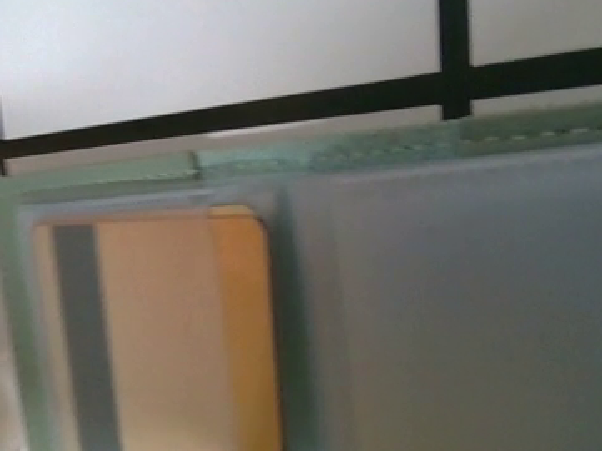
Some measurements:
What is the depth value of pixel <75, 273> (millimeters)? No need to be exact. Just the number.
118
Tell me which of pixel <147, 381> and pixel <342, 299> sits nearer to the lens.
pixel <342, 299>
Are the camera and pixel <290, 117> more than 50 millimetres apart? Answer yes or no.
yes
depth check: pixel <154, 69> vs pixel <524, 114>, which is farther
pixel <154, 69>
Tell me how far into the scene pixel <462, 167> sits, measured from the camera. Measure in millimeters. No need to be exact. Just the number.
80
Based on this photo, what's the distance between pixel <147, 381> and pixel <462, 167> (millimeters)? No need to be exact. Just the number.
64
